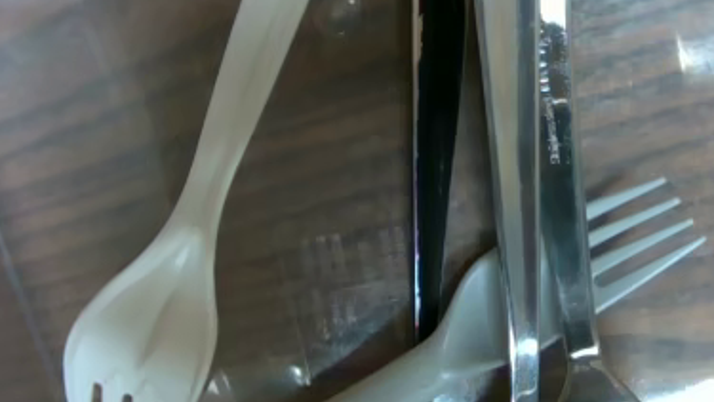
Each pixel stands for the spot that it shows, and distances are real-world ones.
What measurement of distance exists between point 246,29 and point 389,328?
7.0cm

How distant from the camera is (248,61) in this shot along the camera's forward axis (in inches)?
5.02

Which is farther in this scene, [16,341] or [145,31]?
[16,341]

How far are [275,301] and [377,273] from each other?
0.080 ft

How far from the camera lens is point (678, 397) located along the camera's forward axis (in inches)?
5.44

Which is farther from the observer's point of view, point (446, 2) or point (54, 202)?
point (54, 202)

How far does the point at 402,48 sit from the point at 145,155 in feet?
0.189

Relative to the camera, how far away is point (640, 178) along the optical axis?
0.406 ft

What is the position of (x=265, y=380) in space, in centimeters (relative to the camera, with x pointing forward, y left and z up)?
(15.0, 2.1, -4.3)

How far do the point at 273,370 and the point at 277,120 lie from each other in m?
0.059

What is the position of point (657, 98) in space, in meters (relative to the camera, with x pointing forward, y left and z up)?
(0.119, -0.061, 0.021)

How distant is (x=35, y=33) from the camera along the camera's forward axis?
0.432ft

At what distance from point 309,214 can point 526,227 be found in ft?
0.152

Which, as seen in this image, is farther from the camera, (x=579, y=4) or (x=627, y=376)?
(x=627, y=376)

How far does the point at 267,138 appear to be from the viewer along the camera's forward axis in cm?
13.2

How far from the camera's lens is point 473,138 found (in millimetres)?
126

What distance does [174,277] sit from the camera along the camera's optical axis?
129 millimetres

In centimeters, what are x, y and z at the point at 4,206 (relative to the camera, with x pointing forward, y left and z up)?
(14.4, 7.4, -0.2)

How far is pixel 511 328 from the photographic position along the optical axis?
126 millimetres

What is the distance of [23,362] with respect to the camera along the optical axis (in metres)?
0.156
